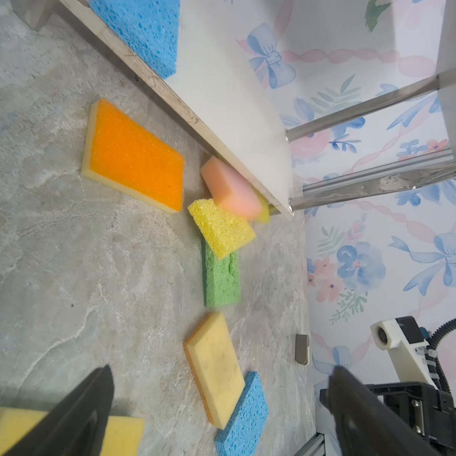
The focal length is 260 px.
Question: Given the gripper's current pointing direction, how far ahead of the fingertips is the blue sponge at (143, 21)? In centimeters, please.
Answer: 20.1 centimeters along the approach axis.

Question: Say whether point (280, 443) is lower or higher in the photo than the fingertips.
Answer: In the photo, point (280, 443) appears lower than the fingertips.

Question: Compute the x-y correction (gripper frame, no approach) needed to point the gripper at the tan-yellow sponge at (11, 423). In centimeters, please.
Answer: Go 12.3 centimeters left and 7.5 centimeters down.

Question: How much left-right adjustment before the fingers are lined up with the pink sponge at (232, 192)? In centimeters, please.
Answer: Probably 2.1 centimeters right.

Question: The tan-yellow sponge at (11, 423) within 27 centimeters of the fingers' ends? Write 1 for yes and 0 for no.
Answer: 1

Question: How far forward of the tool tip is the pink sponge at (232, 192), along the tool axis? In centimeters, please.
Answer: About 27.9 centimeters, forward only.

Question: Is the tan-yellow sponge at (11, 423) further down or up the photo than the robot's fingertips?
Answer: In the photo, the tan-yellow sponge at (11, 423) appears further down.

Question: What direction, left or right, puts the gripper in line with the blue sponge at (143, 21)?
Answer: Left, that's it.

